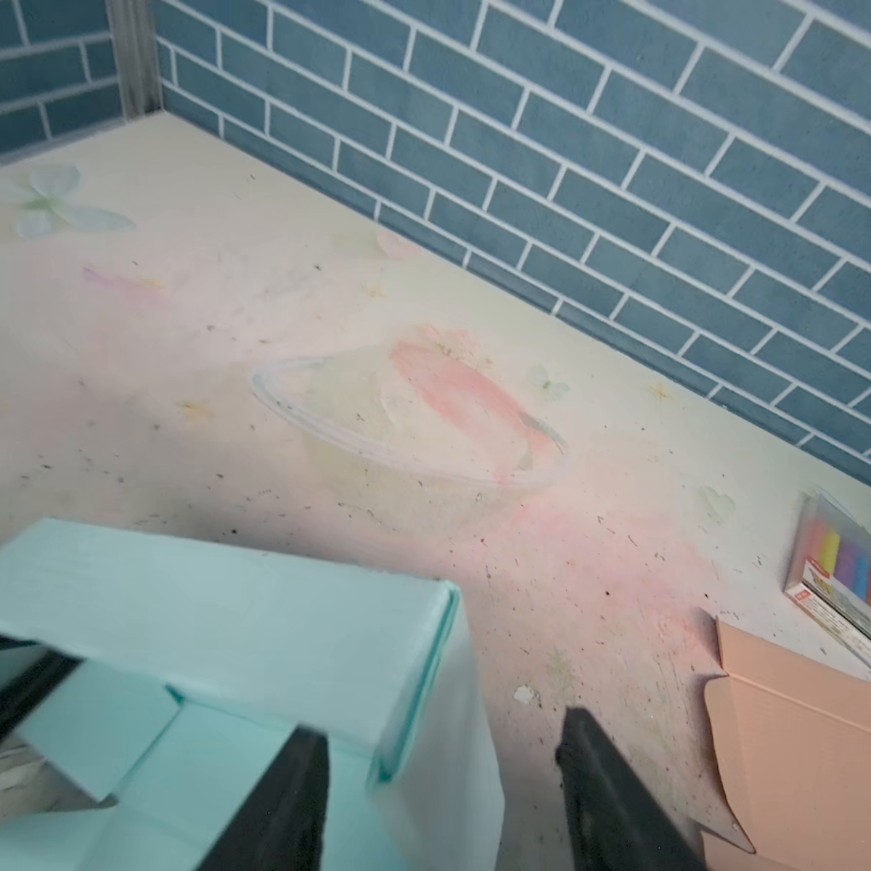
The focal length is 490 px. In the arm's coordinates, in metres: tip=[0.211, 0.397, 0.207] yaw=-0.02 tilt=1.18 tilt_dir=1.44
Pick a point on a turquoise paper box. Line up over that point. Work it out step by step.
Turquoise paper box: pixel (231, 645)
Where the gripper would land: (328, 835)
Error right in the image ≈ -0.042 m
Error up in the image ≈ 0.018 m
Image right, in the arm's axes = (cos(yaw), sin(yaw)) = (cos(-0.02), sin(-0.02)) = (1.000, -0.020)
Image up, in the arm's axes = (-sin(yaw), cos(yaw)) = (0.020, 1.000)
Move = error right × image right + error up × image up = -0.042 × (1.000, -0.020) + 0.018 × (0.020, 1.000) = (-0.042, 0.019) m
Target = tip + move = (0.211, 0.397) + (-0.042, 0.019) = (0.169, 0.416) m
Length of the move = √((-0.042)² + 0.019²) = 0.046 m
Lined up before the move (within 0.02 m)? 0.046 ≥ 0.02, so no
